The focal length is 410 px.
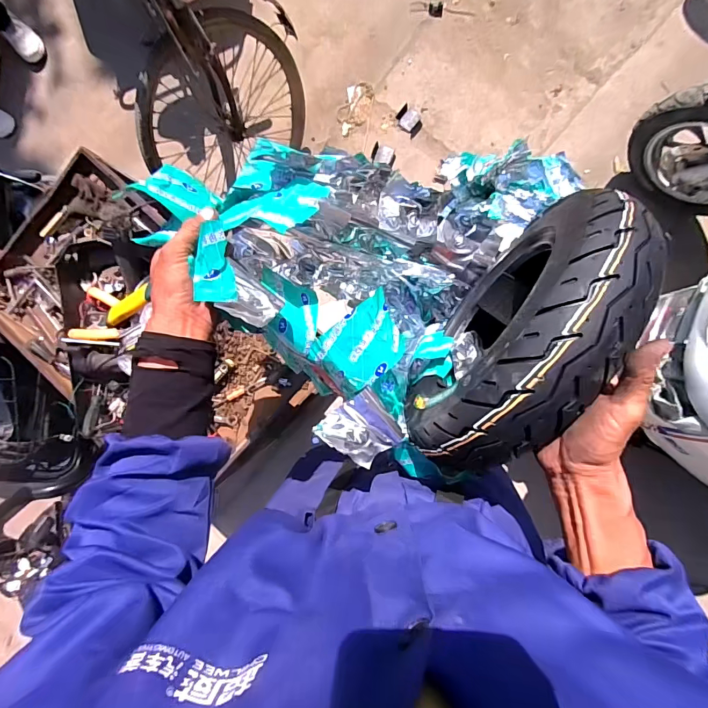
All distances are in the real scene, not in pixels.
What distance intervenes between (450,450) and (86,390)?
662 millimetres

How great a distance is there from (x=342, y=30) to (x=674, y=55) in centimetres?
103.3

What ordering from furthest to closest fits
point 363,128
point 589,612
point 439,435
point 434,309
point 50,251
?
point 363,128 → point 50,251 → point 434,309 → point 439,435 → point 589,612

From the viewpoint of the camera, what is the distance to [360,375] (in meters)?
0.428

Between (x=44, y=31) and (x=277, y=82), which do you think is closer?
(x=277, y=82)

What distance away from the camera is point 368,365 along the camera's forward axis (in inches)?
16.60

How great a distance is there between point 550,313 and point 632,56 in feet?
4.771

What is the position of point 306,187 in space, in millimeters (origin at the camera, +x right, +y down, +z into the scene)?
(-46, -161, 394)

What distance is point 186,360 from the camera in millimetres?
400

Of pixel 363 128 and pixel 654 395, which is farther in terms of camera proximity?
pixel 363 128

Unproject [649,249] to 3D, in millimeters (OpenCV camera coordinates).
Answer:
(234, -83, 322)

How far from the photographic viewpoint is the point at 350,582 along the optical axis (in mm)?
271

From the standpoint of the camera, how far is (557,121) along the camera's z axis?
1296 millimetres

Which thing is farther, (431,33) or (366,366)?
(431,33)

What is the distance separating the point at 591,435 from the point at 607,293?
0.379 feet

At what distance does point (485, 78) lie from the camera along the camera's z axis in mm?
1337

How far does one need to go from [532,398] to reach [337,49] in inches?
60.33

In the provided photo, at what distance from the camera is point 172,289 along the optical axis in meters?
0.400

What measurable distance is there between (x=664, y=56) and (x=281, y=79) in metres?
1.157

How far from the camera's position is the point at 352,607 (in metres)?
0.246

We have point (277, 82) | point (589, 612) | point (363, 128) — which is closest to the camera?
point (589, 612)

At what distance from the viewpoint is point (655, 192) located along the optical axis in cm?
120.6

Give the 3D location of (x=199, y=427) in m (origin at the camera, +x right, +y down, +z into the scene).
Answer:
(-0.154, 0.073, 0.405)
